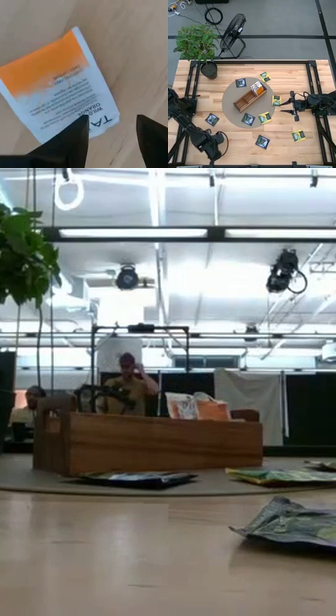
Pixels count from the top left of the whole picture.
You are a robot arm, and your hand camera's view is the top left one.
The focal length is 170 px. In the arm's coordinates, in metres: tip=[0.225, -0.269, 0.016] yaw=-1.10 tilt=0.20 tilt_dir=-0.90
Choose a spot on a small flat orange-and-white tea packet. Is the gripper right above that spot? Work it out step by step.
Small flat orange-and-white tea packet: pixel (54, 85)
Where the gripper would land: (105, 109)
Error right in the image ~ -0.037 m
Error up in the image ~ 0.022 m
Image right, in the arm's axes = (cos(yaw), sin(yaw)) = (cos(-1.10), sin(-1.10)) = (0.454, -0.891)
Image up, in the arm's axes = (-sin(yaw), cos(yaw)) = (0.891, 0.454)
Move = error right * image right + error up * image up = -0.037 * (0.454, -0.891) + 0.022 * (0.891, 0.454) = (0.003, 0.043) m
Goal = tip + move = (0.225, -0.269) + (0.003, 0.043) = (0.228, -0.226) m
Length of the move = sqrt(0.003**2 + 0.043**2) = 0.043 m
Lined up (within 0.02 m)? 0.043 >= 0.02, so no
